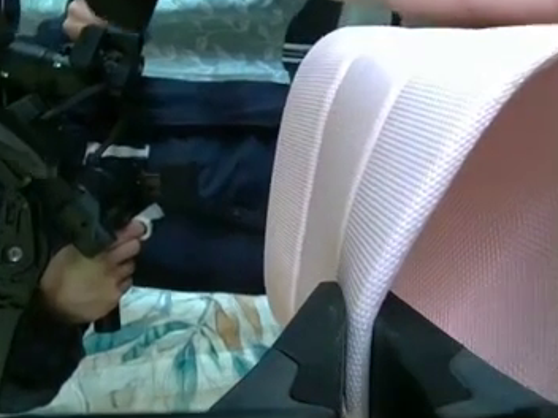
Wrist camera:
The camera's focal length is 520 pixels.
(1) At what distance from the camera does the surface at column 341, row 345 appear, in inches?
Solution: Depth: 3.1 in.
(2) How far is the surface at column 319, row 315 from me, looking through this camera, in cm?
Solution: Approximately 8.7 cm.
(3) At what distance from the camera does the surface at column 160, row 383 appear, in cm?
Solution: Roughly 172.2 cm.
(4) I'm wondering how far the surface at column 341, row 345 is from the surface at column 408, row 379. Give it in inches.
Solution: Looks like 0.6 in.
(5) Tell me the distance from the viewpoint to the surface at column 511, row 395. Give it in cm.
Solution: 6.0 cm.
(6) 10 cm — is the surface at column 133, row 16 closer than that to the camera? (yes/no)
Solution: no
